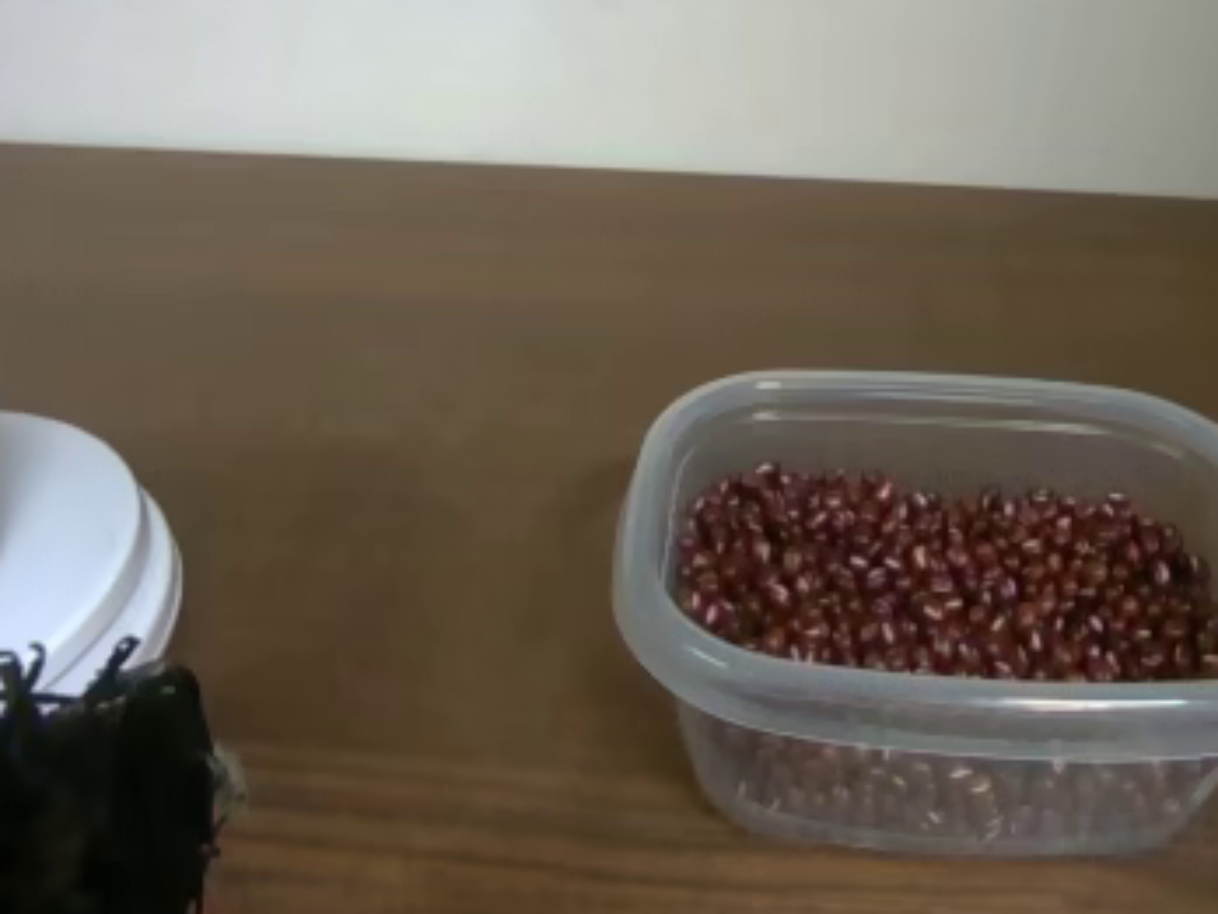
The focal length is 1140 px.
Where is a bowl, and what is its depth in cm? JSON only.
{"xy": [915, 765], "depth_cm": 23.8}
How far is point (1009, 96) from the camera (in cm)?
59.9
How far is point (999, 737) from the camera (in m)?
0.223
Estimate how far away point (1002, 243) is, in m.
0.565
